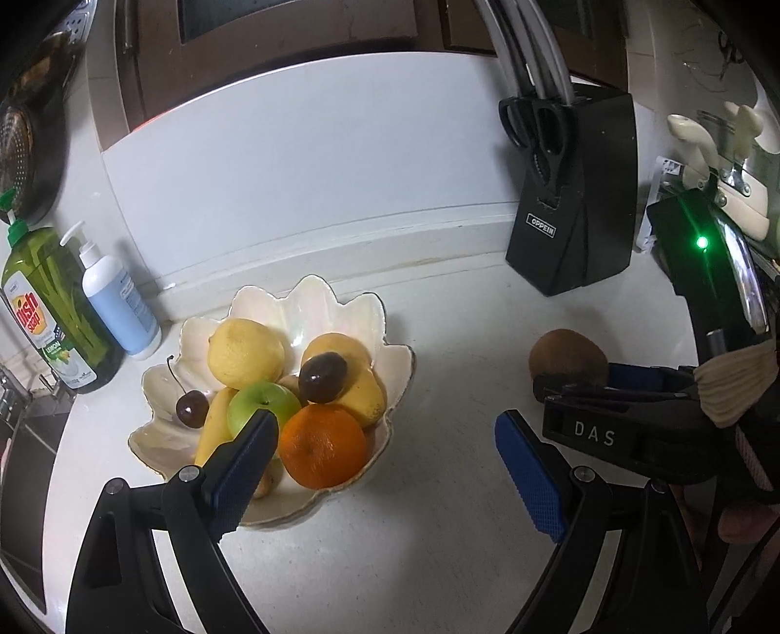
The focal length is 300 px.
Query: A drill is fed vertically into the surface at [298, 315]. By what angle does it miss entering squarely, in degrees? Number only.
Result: 54
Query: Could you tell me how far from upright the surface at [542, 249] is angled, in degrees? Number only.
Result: 7
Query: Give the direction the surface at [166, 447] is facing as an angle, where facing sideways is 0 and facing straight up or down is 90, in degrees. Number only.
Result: 38
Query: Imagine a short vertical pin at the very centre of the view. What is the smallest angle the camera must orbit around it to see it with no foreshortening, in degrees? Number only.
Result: 41
